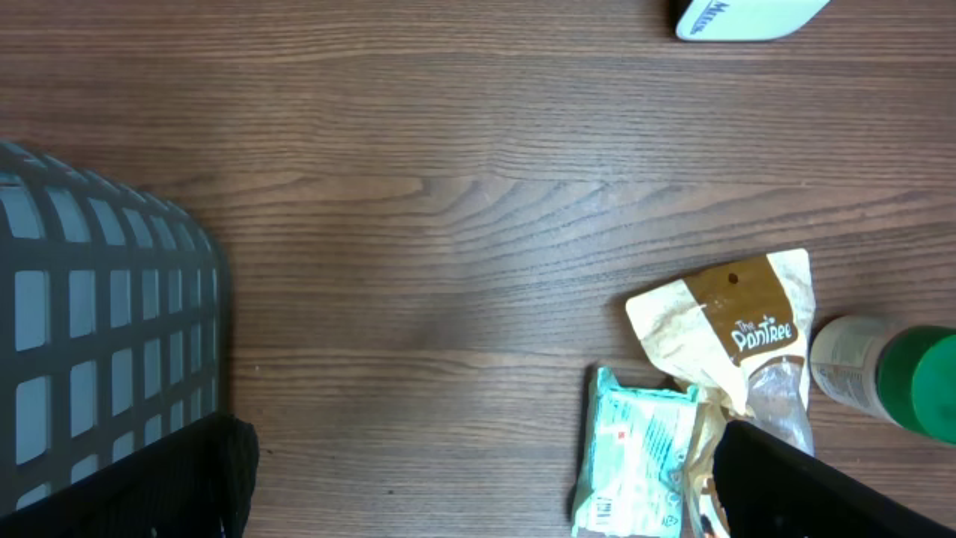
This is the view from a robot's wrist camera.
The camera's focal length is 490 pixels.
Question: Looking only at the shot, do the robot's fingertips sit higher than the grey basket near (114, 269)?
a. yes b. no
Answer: b.

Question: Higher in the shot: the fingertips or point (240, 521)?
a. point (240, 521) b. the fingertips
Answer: b.

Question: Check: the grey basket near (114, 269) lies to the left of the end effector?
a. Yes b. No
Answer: a.

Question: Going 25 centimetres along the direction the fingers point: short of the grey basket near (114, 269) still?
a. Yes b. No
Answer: b.

